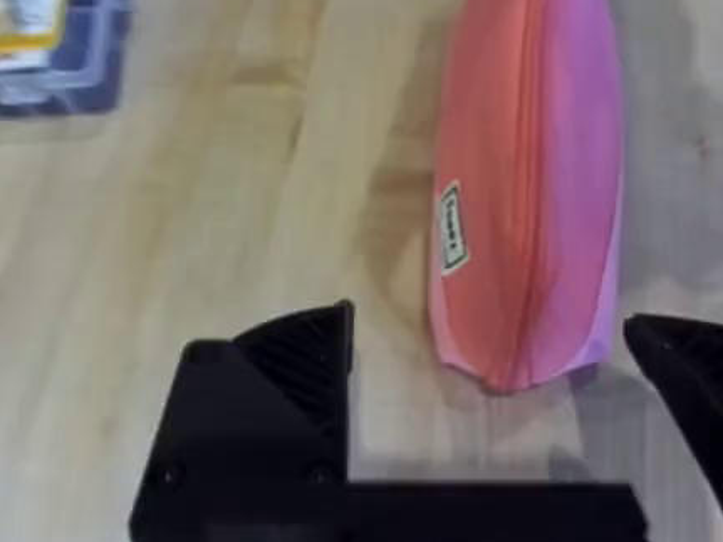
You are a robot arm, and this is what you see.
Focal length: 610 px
depth at the point at (126,299) ... 0.310 m
the point at (239,171) z distance from camera ... 0.326 m
camera-to-point at (86,282) distance ... 0.315 m
the point at (301,178) camera range ... 0.322 m
distance from camera to the point at (264,24) ... 0.356 m
sensor-to-point at (606,235) distance ... 0.260 m
